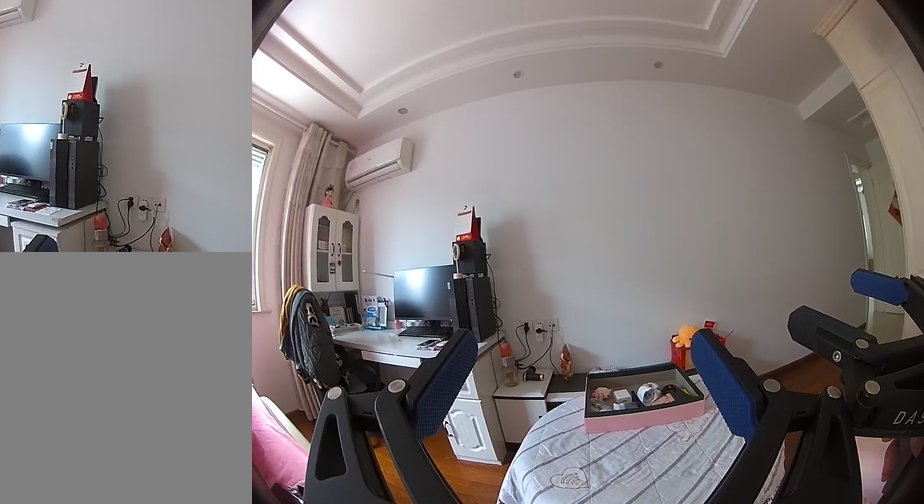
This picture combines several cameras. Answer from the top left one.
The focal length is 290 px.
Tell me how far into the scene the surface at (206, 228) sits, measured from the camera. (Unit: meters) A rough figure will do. Approximately 1.55 m.
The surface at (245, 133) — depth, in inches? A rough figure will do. Looks like 60 in.
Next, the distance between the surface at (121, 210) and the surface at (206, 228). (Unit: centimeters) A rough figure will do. Best guess: 52 cm.
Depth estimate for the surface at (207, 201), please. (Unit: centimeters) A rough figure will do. Roughly 156 cm from the viewpoint.
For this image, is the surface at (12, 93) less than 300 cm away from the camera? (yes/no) Yes
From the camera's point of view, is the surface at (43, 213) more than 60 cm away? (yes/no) Yes
